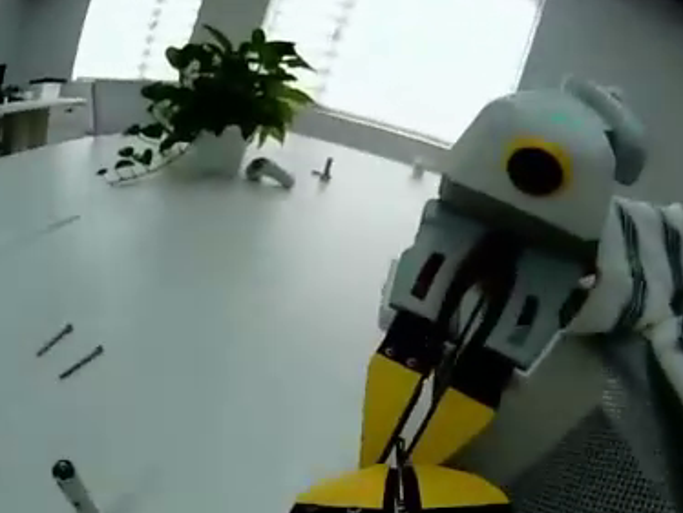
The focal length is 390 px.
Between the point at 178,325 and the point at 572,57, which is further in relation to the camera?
the point at 572,57

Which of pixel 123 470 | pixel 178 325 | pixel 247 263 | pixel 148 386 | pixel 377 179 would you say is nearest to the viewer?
pixel 123 470

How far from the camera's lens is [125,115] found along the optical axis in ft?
9.996

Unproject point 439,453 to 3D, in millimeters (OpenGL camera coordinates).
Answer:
(33, -70, -121)

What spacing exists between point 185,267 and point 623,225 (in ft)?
1.495

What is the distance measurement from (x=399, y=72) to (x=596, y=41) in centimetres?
135.3

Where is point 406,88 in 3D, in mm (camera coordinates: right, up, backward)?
(392, 1113, -2352)

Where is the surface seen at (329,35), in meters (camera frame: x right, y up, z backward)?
(-0.129, 1.531, -2.371)

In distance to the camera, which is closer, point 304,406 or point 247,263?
point 304,406

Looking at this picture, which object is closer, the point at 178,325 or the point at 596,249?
the point at 596,249

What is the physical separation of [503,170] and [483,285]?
5.5 centimetres

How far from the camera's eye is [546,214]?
0.475ft

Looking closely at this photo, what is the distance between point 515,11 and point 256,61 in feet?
6.813

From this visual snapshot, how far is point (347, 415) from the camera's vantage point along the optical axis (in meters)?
0.294

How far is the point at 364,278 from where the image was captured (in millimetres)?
547

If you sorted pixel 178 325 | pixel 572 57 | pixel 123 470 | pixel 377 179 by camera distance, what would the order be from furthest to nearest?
pixel 572 57 > pixel 377 179 > pixel 178 325 > pixel 123 470

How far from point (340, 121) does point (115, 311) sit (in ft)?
7.768

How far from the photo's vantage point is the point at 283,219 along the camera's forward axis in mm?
697

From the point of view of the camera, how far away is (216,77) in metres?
0.790

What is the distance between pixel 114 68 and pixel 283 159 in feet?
10.210

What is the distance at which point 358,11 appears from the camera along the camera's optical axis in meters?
2.270

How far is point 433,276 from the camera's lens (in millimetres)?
165

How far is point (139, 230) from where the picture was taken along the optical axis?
0.522m
